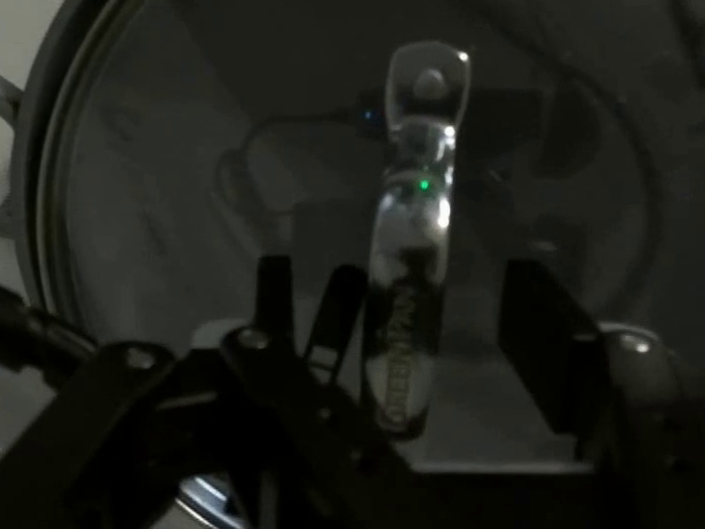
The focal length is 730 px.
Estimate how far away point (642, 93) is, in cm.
18.9
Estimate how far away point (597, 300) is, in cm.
20.8
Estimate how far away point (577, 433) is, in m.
0.132
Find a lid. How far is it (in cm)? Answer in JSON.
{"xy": [633, 159], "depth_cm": 19.5}
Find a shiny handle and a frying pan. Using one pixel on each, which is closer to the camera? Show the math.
Shiny handle: pixel (430, 70), depth ≈ 16.1 cm
Frying pan: pixel (280, 23), depth ≈ 18.6 cm
Comparison: 16.1 < 18.6
Closer to the camera: shiny handle
